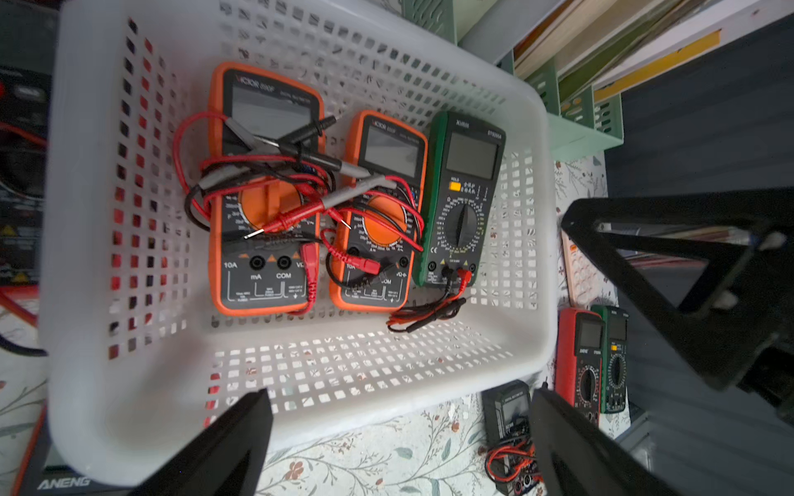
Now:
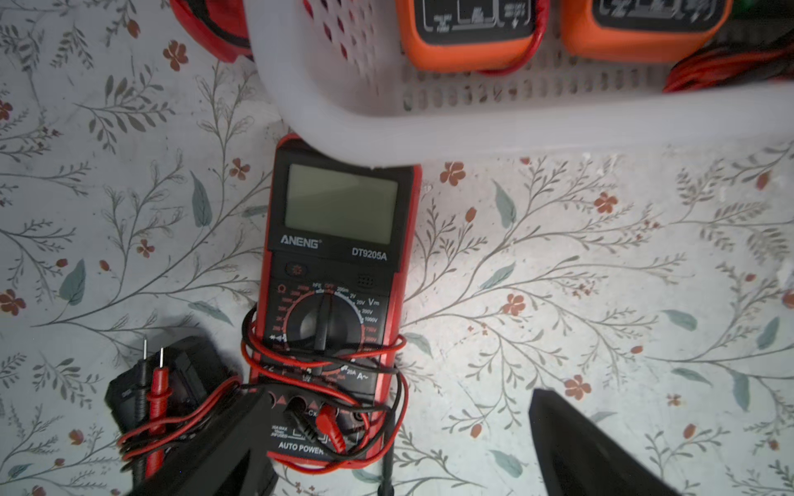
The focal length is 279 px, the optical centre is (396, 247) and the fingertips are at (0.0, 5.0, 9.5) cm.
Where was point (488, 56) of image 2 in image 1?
[276, 310]
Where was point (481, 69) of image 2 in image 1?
[274, 314]
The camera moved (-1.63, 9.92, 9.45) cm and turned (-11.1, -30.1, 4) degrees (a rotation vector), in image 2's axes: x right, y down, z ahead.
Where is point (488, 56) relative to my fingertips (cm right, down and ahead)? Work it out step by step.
In image 1: (276, 310)
Lens distortion: small, but non-square pixels can throw off triangulation
Depth ≈ 14.7 cm
Right of the camera ≈ 4.8 cm
Down from the camera ≈ -9.4 cm
From the fingertips = (right, down, depth) - fingertips = (4.8, -9.4, 14.7) - (0.0, 5.0, 9.5) = (4.8, -14.4, 5.2) cm
Is that point where the fingertips would close? no
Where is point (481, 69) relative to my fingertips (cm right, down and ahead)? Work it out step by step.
In image 1: (274, 314)
Lens distortion: small, but non-square pixels can throw off triangulation
Depth ≈ 15.4 cm
Right of the camera ≈ 4.7 cm
Down from the camera ≈ -9.2 cm
From the fingertips = (right, down, depth) - fingertips = (4.7, -9.2, 15.4) - (0.0, 5.0, 9.5) = (4.7, -14.2, 5.9) cm
Is that point where the fingertips would close? no
